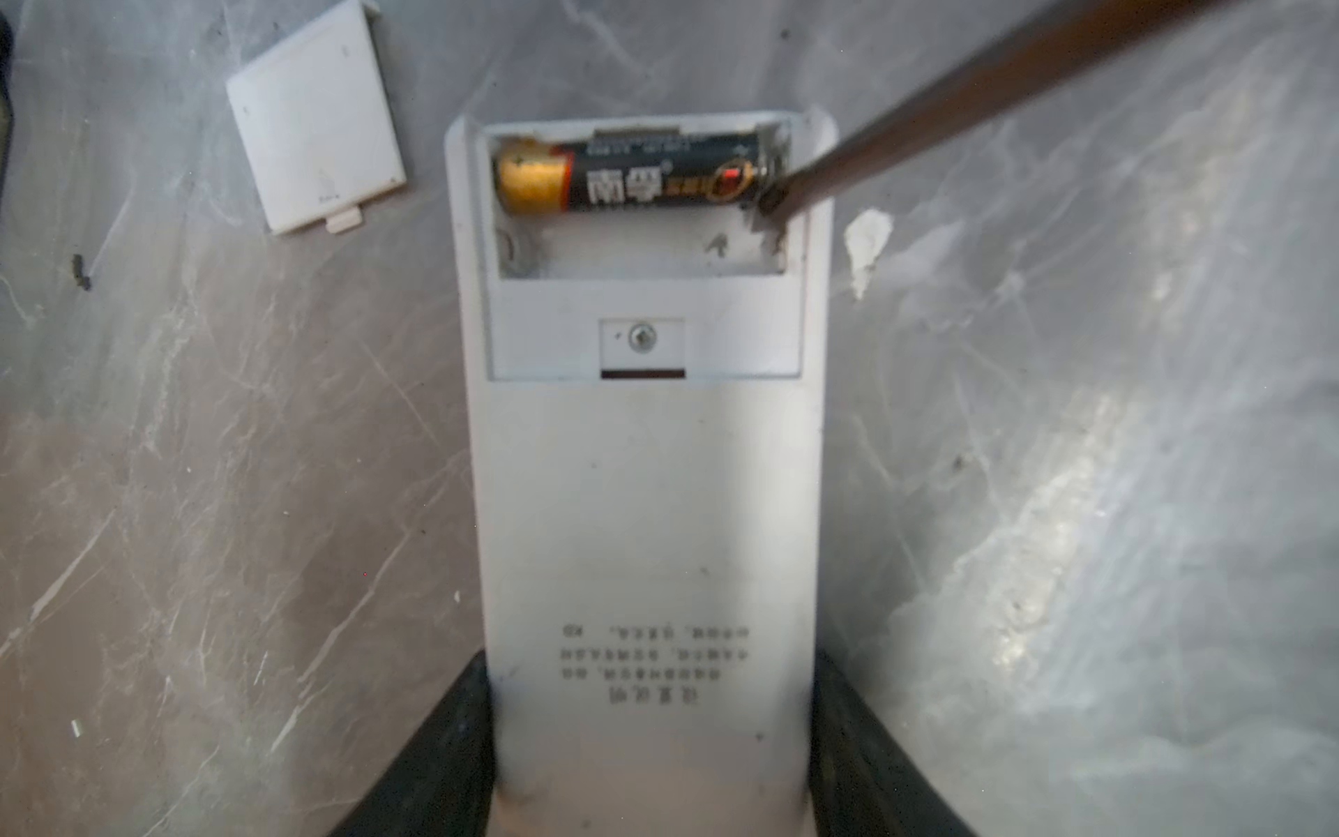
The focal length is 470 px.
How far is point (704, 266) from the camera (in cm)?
7.9
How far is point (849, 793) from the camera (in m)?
0.075
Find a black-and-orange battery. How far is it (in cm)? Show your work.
Pixel: (648, 169)
Edge pixels: (494, 177), (770, 164)
Apparent span = sqrt((770 - 494)^2 + (177 - 164)^2) = 276 px
True span: about 4.3 cm
Distance from the camera = focal length * true span / apparent span = 470 * 4.3 / 276 = 7.3 cm
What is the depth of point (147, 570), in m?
0.192
